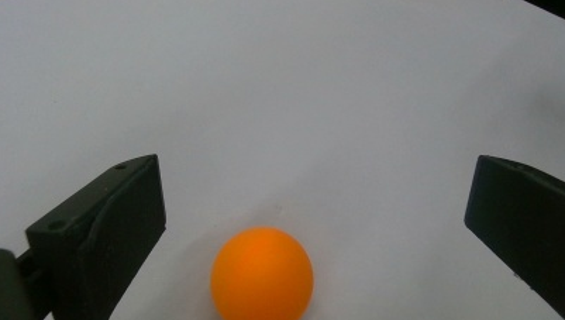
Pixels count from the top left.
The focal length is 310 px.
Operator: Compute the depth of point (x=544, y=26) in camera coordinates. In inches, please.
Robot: ~12.7 in
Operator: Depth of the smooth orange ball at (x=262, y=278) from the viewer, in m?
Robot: ~0.108 m
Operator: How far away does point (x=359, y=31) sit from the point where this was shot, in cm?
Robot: ~26.8 cm
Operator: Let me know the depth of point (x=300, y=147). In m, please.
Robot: ~0.187 m
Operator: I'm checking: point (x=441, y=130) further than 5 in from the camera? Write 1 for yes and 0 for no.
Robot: 1
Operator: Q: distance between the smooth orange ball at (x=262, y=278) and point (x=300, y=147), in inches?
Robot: ~3.8 in
